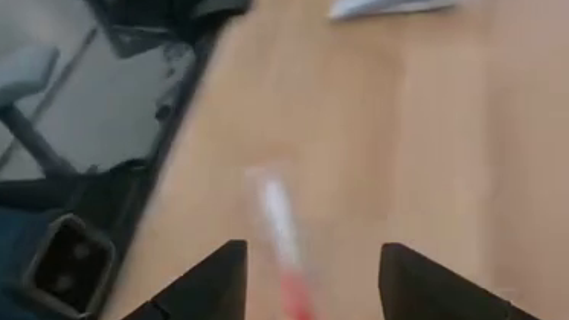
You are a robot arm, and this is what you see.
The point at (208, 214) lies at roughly 27.9 cm from the camera.
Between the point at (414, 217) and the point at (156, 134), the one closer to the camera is the point at (414, 217).
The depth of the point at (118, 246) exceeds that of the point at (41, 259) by 4.2 cm.
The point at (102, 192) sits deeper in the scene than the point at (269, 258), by 6.1 cm.
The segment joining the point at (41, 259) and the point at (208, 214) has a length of 8.8 cm.
